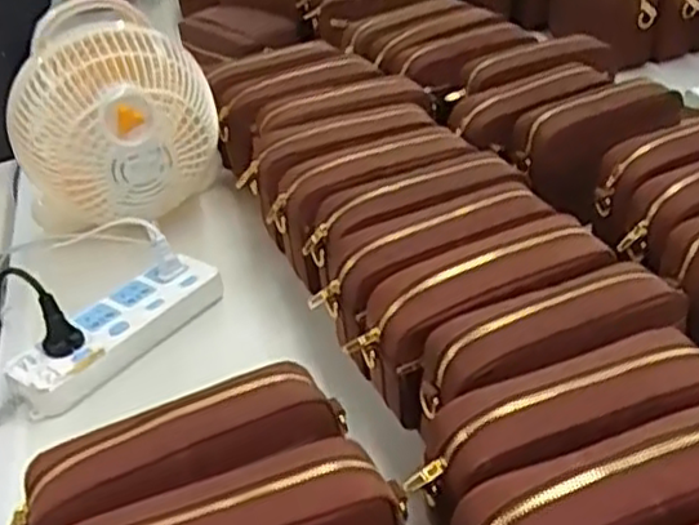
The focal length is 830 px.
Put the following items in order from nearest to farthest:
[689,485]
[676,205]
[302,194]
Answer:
[689,485], [676,205], [302,194]

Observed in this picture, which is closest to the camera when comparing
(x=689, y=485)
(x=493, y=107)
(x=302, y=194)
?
(x=689, y=485)

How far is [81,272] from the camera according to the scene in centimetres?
87.6

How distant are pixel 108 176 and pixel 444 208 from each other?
14.20 inches

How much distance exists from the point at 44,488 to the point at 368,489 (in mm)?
185

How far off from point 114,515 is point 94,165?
46.6 centimetres

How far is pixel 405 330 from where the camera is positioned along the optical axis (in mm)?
582

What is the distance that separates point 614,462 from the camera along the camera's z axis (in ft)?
1.450

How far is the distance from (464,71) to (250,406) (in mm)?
553

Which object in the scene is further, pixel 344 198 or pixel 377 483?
pixel 344 198

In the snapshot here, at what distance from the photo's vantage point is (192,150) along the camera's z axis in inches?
33.47

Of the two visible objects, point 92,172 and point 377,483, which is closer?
point 377,483

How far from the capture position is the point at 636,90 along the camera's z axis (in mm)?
837

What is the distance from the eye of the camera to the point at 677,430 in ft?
1.526

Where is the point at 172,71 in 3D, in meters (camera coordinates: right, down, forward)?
(-0.184, -0.198, 0.859)

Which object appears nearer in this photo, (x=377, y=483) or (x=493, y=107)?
(x=377, y=483)

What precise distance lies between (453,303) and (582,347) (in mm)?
93

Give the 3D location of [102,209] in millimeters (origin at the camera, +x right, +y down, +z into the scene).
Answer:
(-256, -55, 862)

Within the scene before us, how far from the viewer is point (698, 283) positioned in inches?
24.03

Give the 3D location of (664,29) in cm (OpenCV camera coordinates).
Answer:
(43.5, -32.2, 113.7)

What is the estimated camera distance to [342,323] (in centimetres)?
65.3

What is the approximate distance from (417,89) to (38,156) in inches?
16.31

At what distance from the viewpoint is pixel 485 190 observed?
2.269 ft
